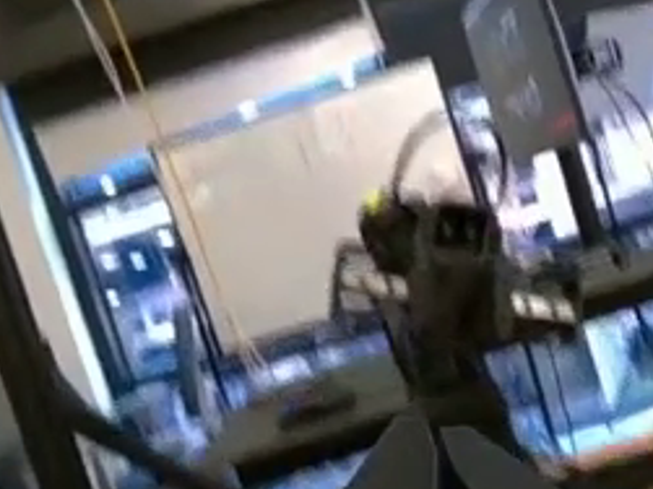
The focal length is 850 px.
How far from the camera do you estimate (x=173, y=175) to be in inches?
141.32

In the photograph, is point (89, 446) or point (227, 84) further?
point (227, 84)

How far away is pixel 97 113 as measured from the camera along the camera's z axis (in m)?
3.870

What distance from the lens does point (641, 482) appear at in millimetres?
730

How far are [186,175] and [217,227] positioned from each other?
0.261m

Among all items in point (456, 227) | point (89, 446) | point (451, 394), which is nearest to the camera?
point (456, 227)

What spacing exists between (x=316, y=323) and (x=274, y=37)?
125.6 centimetres

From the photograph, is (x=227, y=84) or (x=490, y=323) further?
(x=227, y=84)

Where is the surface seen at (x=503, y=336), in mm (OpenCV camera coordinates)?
(125, 65, 587)

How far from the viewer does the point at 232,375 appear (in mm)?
3531

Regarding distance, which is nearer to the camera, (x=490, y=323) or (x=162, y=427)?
(x=490, y=323)

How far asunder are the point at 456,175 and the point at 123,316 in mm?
1600

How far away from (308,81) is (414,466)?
12.070 feet

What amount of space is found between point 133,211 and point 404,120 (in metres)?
1.274

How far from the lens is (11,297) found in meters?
0.767

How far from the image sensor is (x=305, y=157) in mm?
3524

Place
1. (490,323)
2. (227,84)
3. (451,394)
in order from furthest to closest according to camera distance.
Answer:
(227,84) > (451,394) > (490,323)

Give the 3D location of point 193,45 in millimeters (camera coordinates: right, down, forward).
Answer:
(-572, -863, 3794)

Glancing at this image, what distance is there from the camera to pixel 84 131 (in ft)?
12.745

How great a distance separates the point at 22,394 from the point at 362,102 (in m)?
2.846

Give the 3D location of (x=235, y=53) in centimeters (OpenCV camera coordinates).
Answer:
(-38.9, -82.6, 376.7)

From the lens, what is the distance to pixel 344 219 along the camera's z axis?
346.8 centimetres

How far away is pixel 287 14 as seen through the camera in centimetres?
373.1
